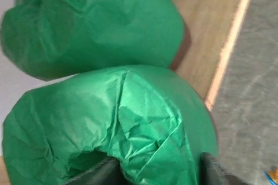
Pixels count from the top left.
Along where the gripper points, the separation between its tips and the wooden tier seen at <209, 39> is 130 mm.
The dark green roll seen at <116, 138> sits 42 mm from the gripper's fingertips.
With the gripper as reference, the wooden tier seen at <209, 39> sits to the right.
